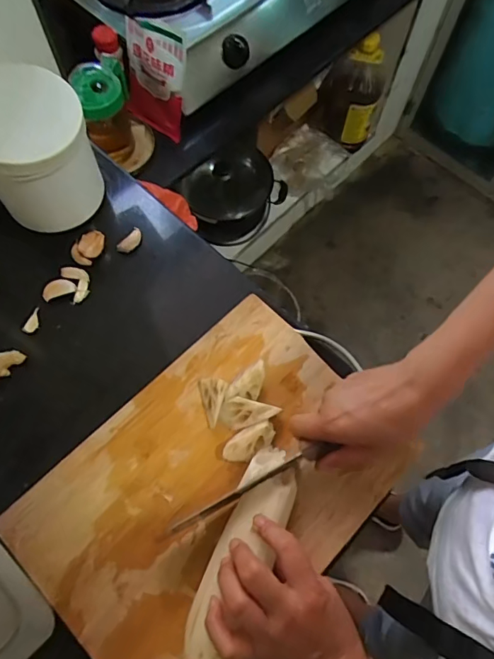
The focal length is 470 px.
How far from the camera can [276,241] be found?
4.579 ft

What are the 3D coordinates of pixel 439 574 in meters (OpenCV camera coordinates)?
(0.163, 0.207, 0.398)

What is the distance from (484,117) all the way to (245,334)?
4.503 feet

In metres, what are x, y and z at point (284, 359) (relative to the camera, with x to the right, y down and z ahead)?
(0.039, 0.031, 0.492)

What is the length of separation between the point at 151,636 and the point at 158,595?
0.100 feet

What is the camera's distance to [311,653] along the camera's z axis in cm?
34.2

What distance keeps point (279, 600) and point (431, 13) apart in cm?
131.0

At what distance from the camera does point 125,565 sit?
1.350ft

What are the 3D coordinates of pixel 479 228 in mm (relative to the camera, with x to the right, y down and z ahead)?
(780, -339, 1579)

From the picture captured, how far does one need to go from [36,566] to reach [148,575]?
9.7 cm

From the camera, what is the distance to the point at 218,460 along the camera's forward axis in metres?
0.452

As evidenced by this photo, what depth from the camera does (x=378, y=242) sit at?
1487mm

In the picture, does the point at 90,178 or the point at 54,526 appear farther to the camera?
the point at 90,178

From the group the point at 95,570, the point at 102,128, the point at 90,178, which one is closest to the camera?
the point at 95,570

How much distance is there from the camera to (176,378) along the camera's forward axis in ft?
1.571

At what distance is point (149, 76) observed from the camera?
758 millimetres

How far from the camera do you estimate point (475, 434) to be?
1.317 m

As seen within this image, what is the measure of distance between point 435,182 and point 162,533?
1.527 m

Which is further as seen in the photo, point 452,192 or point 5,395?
point 452,192

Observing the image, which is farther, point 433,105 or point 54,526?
point 433,105

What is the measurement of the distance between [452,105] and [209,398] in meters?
1.442

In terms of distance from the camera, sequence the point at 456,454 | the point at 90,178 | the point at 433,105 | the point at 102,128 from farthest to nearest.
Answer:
1. the point at 433,105
2. the point at 456,454
3. the point at 102,128
4. the point at 90,178

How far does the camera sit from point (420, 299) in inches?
57.06
